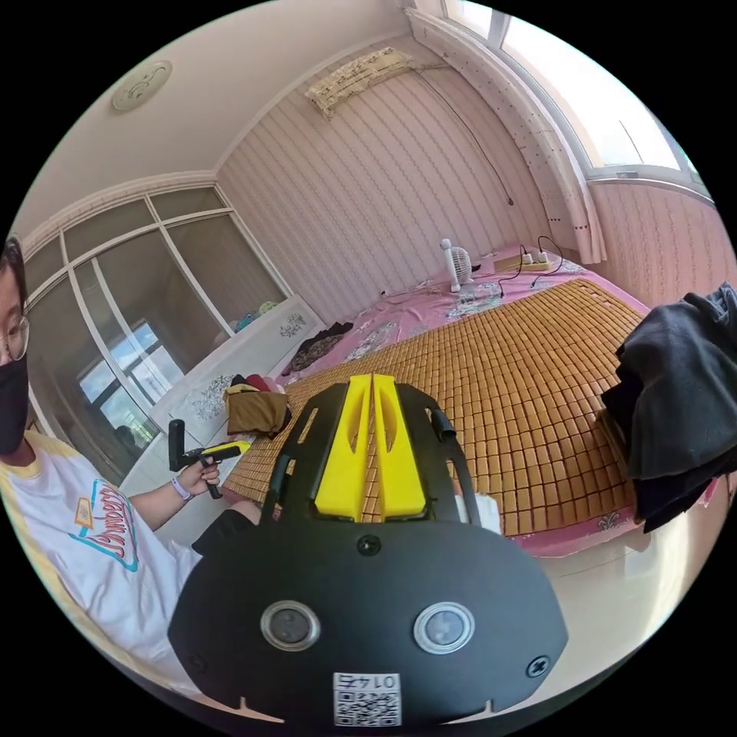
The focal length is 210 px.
From the surface at (252,198) to the surface at (463,351) it is 2.68m.
The distance from the camera to the surface at (539,316) is 0.61m.
Seen from the camera, the surface at (252,198) lies at a depth of 1.69m.
The additional distance from the camera to the surface at (257,254), beyond the surface at (328,358), is 0.59m.
In this photo, of the surface at (374,243) and the surface at (463,351), the one closer to the camera is the surface at (463,351).
